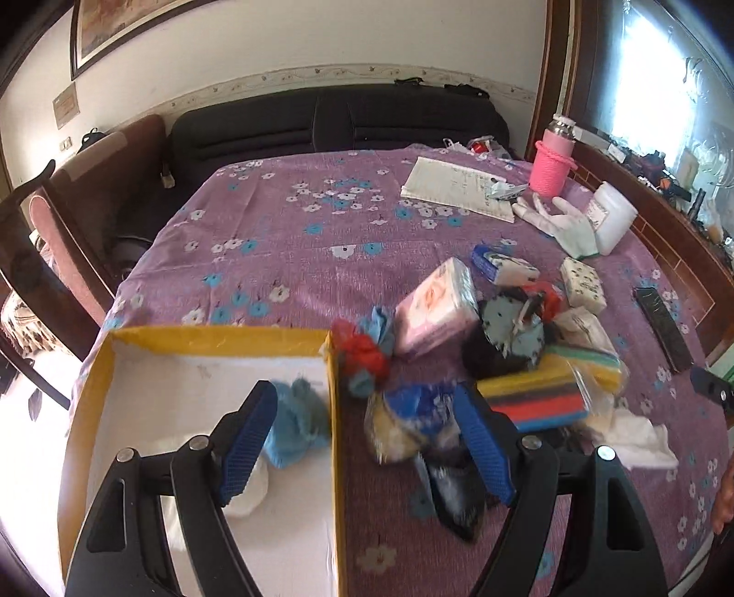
From where this photo was taken, how far away is point column 434, row 323 in centimetres?
Answer:
19.8
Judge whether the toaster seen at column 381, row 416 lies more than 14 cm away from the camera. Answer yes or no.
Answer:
not visible
For this image, determine the depth of the yellow box seen at column 216, row 338. Measure in centimetres.
Answer:
20.8
